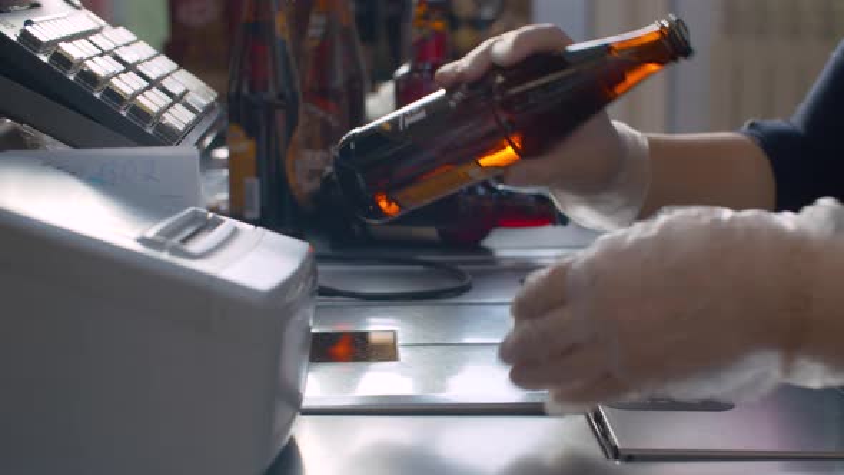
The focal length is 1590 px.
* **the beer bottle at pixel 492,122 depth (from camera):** 941 mm
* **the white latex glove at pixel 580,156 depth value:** 1080 mm
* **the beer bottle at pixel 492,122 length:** 230 mm
